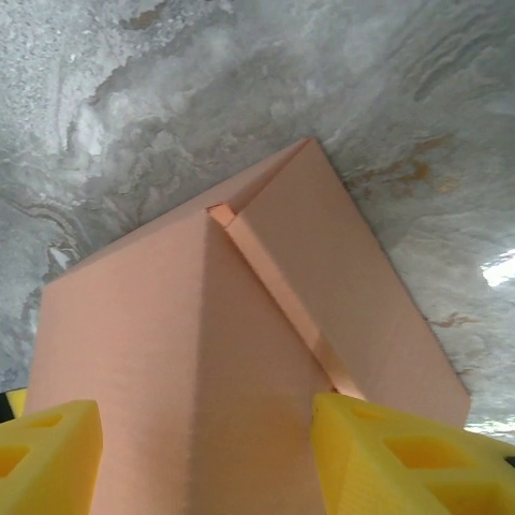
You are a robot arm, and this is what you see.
### How close are the fingertips to the paper box near (258, 299), distance-wise? Round it.
0.03m

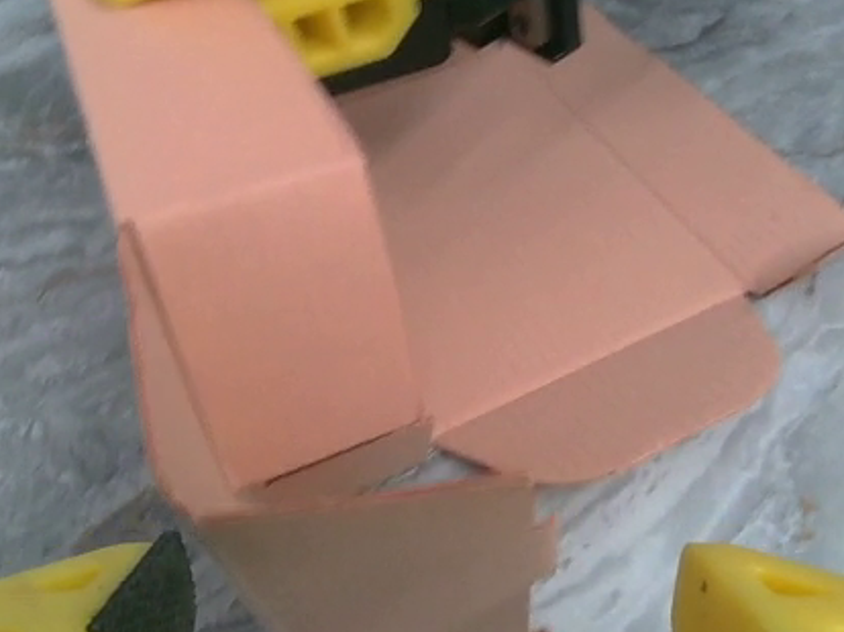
### How close are the fingertips to the paper box near (500, 255), distance-wise? Round it.
0.16m

